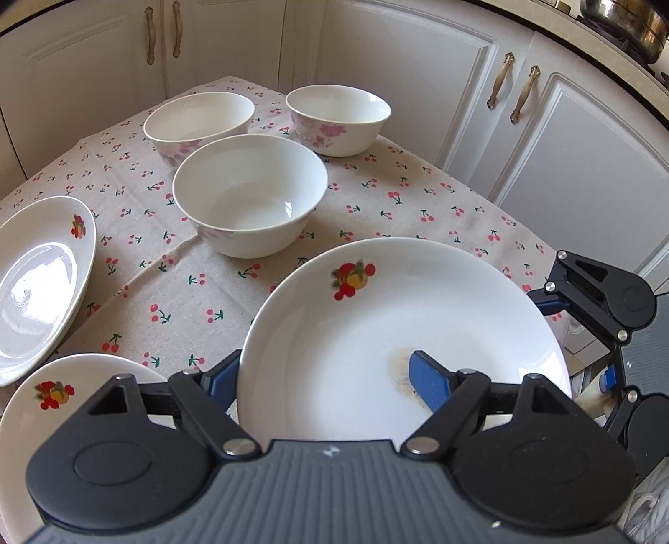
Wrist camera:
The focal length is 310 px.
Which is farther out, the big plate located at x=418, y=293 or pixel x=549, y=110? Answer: My answer is pixel x=549, y=110.
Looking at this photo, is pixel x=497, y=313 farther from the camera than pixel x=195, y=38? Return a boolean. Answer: false
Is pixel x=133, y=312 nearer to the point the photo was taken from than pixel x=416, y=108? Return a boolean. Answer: true
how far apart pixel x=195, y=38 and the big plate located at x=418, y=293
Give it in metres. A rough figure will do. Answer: Around 0.74 m, point to point.
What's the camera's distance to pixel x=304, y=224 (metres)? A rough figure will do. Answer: It's roughly 0.21 m from the lens.
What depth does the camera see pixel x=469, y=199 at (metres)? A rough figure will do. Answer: I'd say 0.31 m.
